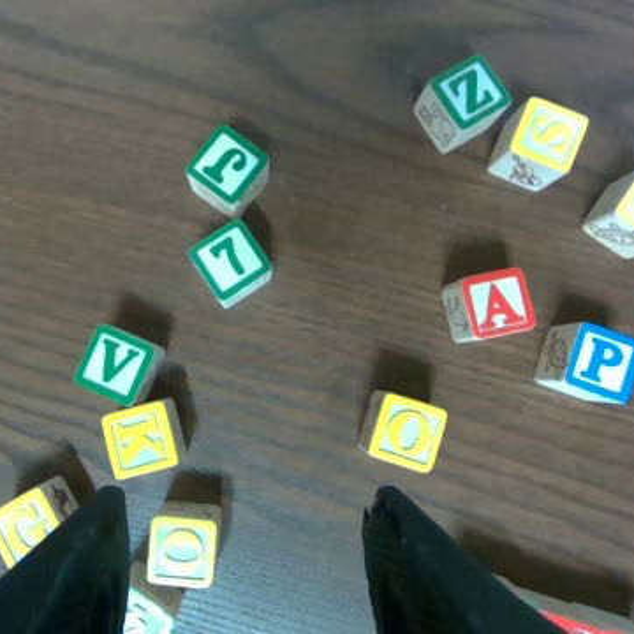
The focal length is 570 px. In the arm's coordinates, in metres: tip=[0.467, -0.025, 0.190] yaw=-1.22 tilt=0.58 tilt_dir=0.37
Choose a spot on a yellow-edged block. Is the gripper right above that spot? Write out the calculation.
Yellow-edged block: pixel (145, 448)
Going straight down, the gripper lands at: (242, 432)
Offset right in the image ≈ -0.045 m
Offset up in the image ≈ -0.006 m
Image right, in the arm's axes = (cos(yaw), sin(yaw)) = (cos(-1.22), sin(-1.22)) = (0.344, -0.939)
Image up, in the arm's axes = (-sin(yaw), cos(yaw)) = (0.939, 0.344)
Move = offset right × image right + offset up × image up = -0.045 × (0.344, -0.939) + (-0.006) × (0.939, 0.344) = (-0.021, 0.040) m
Goal = tip + move = (0.467, -0.025) + (-0.021, 0.040) = (0.446, 0.015) m
Distance to move = √((-0.021)² + 0.040²) = 0.045 m
Lined up (within 0.02 m)? 0.045 ≥ 0.02, so no
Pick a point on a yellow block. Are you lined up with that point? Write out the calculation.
Yellow block: pixel (552, 125)
Going straight down, the gripper lands at: (242, 432)
Offset right in the image ≈ 0.144 m
Offset up in the image ≈ 0.146 m
Image right, in the arm's axes = (cos(yaw), sin(yaw)) = (cos(-1.22), sin(-1.22)) = (0.344, -0.939)
Image up, in the arm's axes = (-sin(yaw), cos(yaw)) = (0.939, 0.344)
Move = offset right × image right + offset up × image up = 0.144 × (0.344, -0.939) + 0.146 × (0.939, 0.344) = (0.187, -0.085) m
Goal = tip + move = (0.467, -0.025) + (0.187, -0.085) = (0.654, -0.110) m
Distance to move = √(0.187² + (-0.085)²) = 0.205 m
Lined up (within 0.02 m)? 0.205 ≥ 0.02, so no
